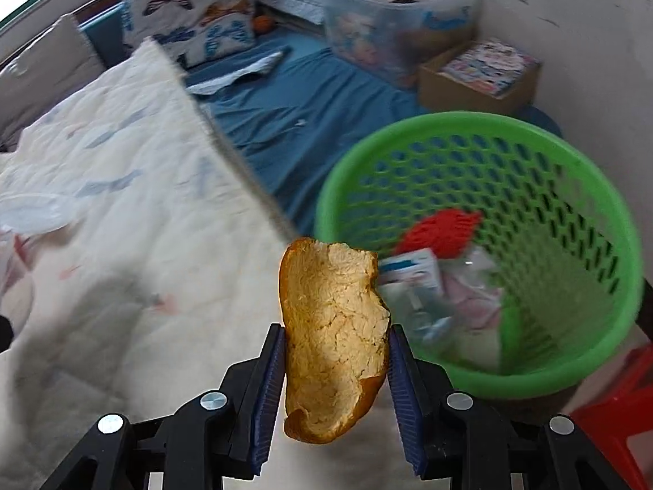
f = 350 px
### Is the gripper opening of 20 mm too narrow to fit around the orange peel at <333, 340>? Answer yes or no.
yes

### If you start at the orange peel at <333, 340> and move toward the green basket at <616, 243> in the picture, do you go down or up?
up

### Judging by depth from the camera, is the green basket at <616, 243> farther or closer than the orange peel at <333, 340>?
farther

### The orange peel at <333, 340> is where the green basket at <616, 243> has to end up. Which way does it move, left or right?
left

